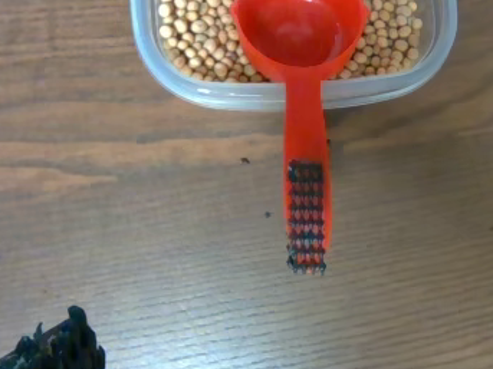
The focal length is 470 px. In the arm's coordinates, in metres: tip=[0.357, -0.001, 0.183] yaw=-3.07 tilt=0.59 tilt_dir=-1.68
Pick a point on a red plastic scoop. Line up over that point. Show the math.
Red plastic scoop: pixel (299, 12)
Spot straight below the gripper: (278, 280)
Error right in the picture: about 0.005 m
Error up in the picture: about 0.139 m
Picture right, in the arm's axes = (cos(yaw), sin(yaw)) = (cos(-3.07), sin(-3.07)) = (-0.997, -0.072)
Picture up, in the arm's axes = (-sin(yaw), cos(yaw)) = (0.072, -0.997)
Move = error right * picture right + error up * picture up = 0.005 * (-0.997, -0.072) + 0.139 * (0.072, -0.997) = (0.005, -0.139) m
Goal = tip + move = (0.357, -0.001) + (0.005, -0.139) = (0.362, -0.140) m
Distance to move = sqrt(0.005^2 + (-0.139)^2) = 0.139 m
Already lined up (within 0.02 m)? 0.139 >= 0.02, so no
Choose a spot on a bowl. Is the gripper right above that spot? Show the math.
Bowl: pixel (372, 89)
Spot straight below the gripper: (278, 280)
Error right in the picture: about 0.041 m
Error up in the picture: about 0.096 m
Picture right, in the arm's axes = (cos(yaw), sin(yaw)) = (cos(-3.07), sin(-3.07)) = (-0.997, -0.072)
Picture up, in the arm's axes = (-sin(yaw), cos(yaw)) = (0.072, -0.997)
Move = error right * picture right + error up * picture up = 0.041 * (-0.997, -0.072) + 0.096 * (0.072, -0.997) = (-0.034, -0.099) m
Goal = tip + move = (0.357, -0.001) + (-0.034, -0.099) = (0.323, -0.100) m
Distance to move = sqrt((-0.034)^2 + (-0.099)^2) = 0.105 m
Lined up (within 0.02 m)? 0.105 >= 0.02, so no
